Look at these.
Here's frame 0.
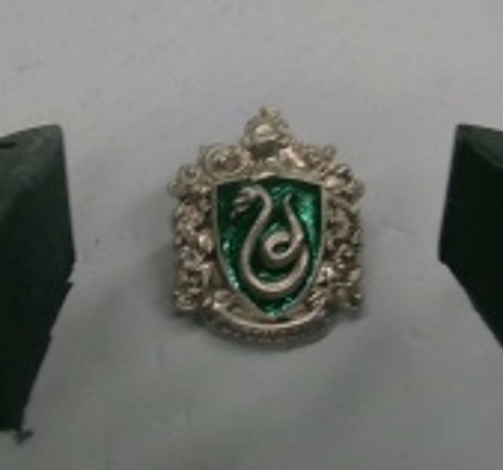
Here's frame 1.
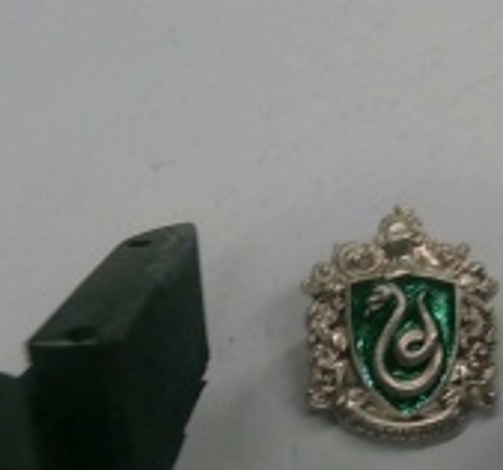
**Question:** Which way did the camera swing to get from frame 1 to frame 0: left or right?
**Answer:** right

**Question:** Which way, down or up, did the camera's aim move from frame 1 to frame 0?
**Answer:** down

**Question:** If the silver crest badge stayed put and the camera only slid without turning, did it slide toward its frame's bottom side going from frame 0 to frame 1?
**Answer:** no

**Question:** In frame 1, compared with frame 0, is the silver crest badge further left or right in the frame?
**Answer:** right

